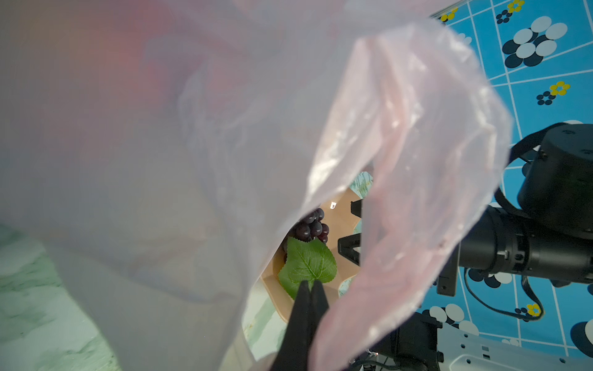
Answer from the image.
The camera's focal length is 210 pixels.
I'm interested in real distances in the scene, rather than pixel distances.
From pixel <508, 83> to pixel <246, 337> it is 79.9cm.
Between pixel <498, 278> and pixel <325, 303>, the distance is 76.4cm.
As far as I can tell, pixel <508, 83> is 56.0cm from the camera.
